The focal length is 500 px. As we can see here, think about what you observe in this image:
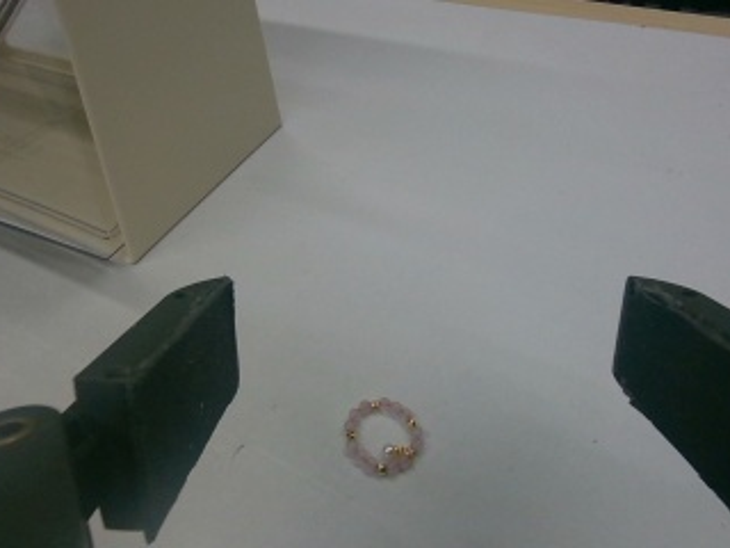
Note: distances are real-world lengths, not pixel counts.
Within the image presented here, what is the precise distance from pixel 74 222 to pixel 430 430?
0.663 ft

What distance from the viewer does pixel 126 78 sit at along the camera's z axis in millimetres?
201

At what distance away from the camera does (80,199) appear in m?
0.260

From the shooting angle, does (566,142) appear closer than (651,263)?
No

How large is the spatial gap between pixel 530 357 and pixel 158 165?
180 mm

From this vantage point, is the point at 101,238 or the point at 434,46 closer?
the point at 101,238

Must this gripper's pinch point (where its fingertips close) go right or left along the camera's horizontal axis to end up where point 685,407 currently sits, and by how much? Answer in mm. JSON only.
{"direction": "right", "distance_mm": 38}

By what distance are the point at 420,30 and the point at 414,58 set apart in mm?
43

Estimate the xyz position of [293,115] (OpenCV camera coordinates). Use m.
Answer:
(-0.044, -0.097, 0.304)

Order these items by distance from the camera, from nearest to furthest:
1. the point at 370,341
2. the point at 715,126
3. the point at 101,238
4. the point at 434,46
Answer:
the point at 370,341
the point at 101,238
the point at 715,126
the point at 434,46

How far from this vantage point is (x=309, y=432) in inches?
6.65

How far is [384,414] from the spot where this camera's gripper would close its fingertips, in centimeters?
7.1

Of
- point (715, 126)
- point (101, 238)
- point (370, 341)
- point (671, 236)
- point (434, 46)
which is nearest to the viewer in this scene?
point (370, 341)

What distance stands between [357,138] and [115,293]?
14.9 centimetres

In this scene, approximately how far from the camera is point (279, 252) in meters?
0.228

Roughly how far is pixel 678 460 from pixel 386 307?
0.112 metres

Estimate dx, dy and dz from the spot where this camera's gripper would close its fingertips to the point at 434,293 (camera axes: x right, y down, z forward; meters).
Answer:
(0.017, -0.001, 0.092)

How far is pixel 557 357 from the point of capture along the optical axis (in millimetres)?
179

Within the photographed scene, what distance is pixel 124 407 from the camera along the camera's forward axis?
6.2cm

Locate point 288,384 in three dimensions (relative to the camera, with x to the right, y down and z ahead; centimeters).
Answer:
(-2.8, 4.1, 18.2)

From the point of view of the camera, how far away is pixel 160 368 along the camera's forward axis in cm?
6.9

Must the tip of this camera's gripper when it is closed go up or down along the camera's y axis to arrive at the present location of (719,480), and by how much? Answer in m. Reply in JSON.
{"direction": "down", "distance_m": 0.022}

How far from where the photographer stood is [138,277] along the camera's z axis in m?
0.226

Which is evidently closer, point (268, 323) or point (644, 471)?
point (644, 471)

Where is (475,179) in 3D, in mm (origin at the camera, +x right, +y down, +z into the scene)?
(56, -48, 250)

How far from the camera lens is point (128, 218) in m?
0.222

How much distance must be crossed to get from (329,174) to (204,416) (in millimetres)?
196
